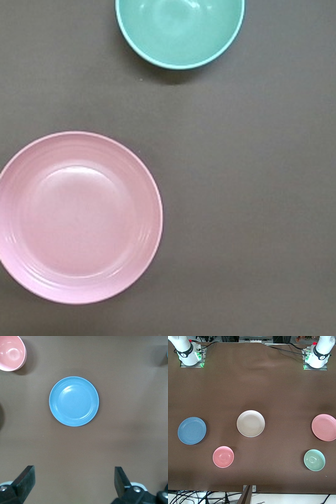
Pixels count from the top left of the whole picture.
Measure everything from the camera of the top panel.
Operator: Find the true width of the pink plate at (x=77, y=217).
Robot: 20.0 cm
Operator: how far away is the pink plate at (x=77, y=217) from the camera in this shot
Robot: 57.3 cm
